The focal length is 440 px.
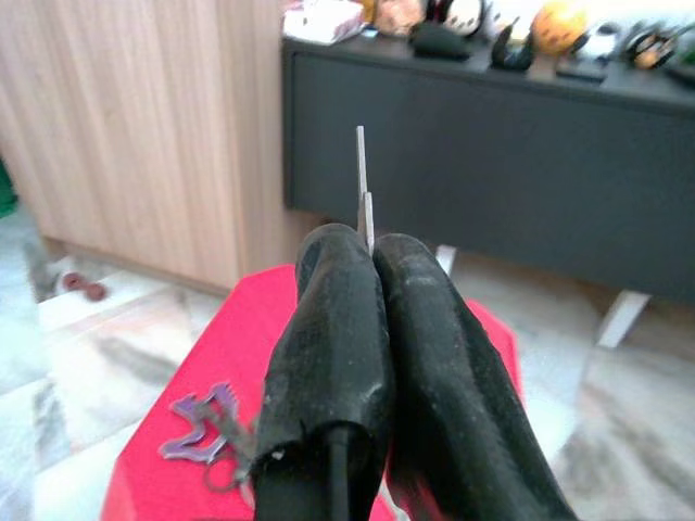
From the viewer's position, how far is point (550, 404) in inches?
33.51

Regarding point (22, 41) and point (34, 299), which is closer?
point (22, 41)

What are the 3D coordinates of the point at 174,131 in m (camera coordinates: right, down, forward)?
(-0.287, -0.208, 0.743)

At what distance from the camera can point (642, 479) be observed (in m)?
0.744

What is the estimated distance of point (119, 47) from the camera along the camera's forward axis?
2.261ft

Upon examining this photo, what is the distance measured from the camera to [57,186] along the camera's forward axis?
0.919 m

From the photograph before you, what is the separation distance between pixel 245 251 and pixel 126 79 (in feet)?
1.153

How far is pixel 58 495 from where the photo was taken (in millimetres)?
659

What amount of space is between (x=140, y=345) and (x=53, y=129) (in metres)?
0.451

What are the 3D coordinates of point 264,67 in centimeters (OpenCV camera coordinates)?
(-13.3, -31.6, 73.9)

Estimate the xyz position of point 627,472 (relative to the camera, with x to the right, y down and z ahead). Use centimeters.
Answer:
(49.5, 38.0, 75.1)

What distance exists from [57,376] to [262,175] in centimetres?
54.1

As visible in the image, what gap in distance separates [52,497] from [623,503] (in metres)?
0.899

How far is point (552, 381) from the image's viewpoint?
893mm

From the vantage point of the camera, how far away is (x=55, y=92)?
786mm

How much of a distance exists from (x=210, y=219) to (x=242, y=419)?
1.952ft

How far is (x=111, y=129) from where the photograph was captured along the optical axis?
0.789 m

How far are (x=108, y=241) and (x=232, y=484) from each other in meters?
0.855

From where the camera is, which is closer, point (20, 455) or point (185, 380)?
point (185, 380)

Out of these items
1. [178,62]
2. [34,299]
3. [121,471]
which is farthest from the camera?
[34,299]

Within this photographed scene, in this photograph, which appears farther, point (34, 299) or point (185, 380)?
point (34, 299)

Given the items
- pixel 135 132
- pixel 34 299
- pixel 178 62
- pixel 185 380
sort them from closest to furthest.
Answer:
pixel 185 380
pixel 178 62
pixel 135 132
pixel 34 299

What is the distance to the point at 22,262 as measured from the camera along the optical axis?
3.529ft
